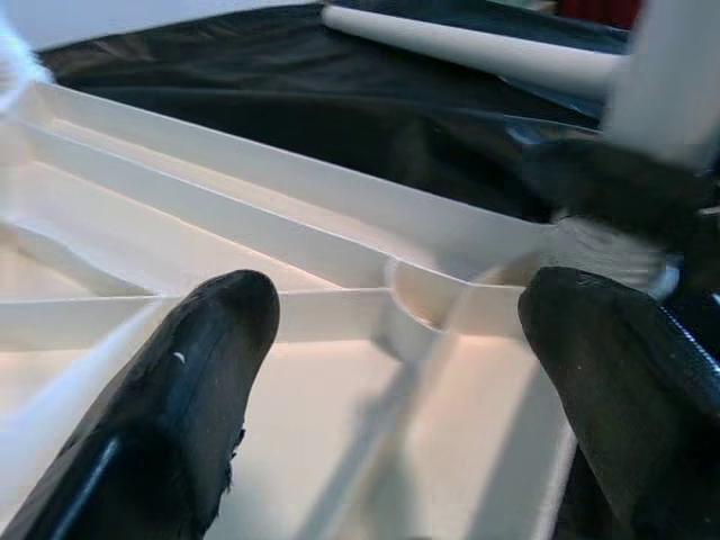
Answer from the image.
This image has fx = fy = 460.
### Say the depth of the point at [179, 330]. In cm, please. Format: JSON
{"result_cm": 7.0}

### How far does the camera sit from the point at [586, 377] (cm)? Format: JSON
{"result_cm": 7.8}

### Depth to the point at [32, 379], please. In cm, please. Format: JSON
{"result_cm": 17.4}

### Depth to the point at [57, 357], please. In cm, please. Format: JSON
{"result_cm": 18.5}

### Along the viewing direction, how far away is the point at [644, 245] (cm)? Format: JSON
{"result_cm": 16.8}

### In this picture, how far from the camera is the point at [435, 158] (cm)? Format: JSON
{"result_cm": 29.1}

